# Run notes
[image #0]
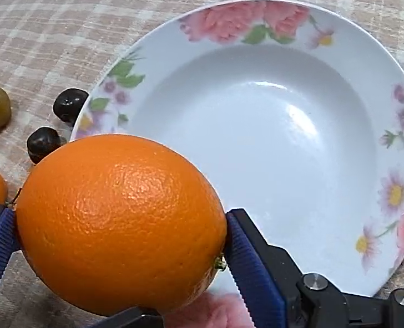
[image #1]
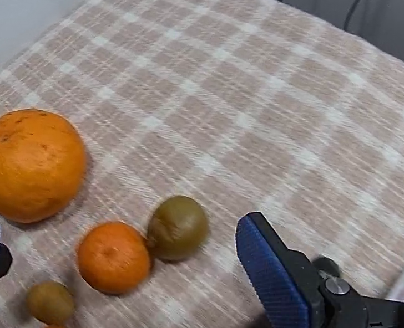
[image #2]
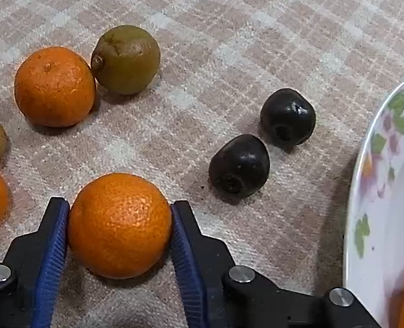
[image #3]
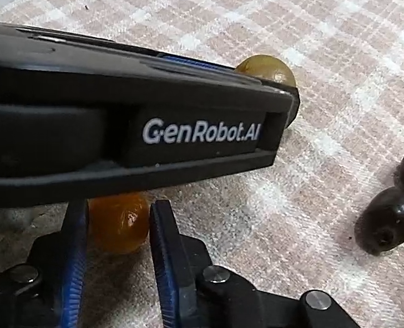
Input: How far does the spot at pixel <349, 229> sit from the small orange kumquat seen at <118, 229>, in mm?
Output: 95
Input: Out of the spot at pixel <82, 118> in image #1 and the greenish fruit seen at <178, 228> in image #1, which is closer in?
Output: greenish fruit seen at <178, 228> in image #1
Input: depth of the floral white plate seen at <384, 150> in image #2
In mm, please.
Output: 124
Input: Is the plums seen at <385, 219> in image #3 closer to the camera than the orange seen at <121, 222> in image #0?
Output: No
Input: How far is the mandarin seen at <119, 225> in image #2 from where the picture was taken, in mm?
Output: 100
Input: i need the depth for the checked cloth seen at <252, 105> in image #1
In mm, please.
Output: 228
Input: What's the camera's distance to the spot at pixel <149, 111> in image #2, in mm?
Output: 160
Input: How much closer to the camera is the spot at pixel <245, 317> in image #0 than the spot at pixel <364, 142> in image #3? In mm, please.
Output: 30
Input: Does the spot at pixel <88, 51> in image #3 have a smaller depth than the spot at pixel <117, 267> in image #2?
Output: Yes
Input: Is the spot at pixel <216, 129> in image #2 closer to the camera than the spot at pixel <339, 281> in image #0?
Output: No
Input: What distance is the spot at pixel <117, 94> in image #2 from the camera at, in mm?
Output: 163
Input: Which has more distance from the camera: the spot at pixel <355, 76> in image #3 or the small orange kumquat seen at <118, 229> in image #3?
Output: spot at pixel <355, 76> in image #3
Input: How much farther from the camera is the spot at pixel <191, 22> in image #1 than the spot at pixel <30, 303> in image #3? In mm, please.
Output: 206
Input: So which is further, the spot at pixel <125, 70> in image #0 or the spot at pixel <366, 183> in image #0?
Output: spot at pixel <125, 70> in image #0
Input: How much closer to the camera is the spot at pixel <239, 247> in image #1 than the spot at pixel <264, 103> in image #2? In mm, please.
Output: 43
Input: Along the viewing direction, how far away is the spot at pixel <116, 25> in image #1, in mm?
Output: 280
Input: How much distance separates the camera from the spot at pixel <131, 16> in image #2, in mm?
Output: 189
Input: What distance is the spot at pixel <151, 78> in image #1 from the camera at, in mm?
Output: 246
